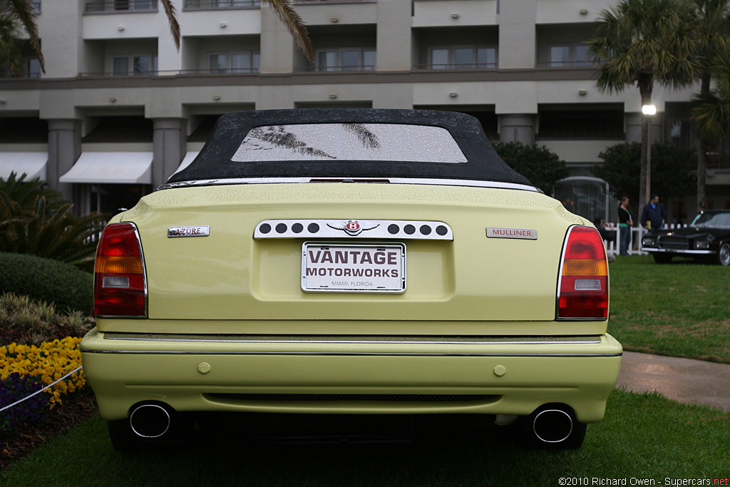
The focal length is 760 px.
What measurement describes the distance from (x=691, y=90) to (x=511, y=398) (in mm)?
34587

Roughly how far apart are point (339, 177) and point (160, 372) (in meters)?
1.14

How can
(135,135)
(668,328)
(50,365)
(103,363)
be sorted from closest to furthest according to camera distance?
1. (103,363)
2. (50,365)
3. (668,328)
4. (135,135)

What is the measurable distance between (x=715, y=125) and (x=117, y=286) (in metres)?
27.9

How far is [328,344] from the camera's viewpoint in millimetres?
2729

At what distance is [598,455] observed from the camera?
372cm

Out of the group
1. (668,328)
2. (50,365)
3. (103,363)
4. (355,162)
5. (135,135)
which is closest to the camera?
(103,363)

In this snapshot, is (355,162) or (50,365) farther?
(50,365)

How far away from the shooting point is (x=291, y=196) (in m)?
2.94

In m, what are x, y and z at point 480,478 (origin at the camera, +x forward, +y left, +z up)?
(3.34, -0.50, -1.03)

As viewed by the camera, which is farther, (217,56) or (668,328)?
(217,56)

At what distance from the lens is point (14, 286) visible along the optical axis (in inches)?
261

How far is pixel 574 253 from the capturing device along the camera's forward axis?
2902mm

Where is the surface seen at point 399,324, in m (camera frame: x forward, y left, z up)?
(2.78, -0.13, -0.29)

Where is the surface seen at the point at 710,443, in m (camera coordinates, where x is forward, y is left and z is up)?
(3.97, -1.80, -1.04)

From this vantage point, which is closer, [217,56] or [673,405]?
[673,405]

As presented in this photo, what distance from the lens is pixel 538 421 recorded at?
3002 mm

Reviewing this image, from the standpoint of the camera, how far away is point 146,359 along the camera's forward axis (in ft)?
8.94

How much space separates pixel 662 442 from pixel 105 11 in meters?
38.0

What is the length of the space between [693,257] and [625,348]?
12.2 m

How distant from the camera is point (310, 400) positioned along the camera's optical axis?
9.13 ft

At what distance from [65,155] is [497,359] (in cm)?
3798

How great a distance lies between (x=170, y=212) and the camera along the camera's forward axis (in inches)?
115
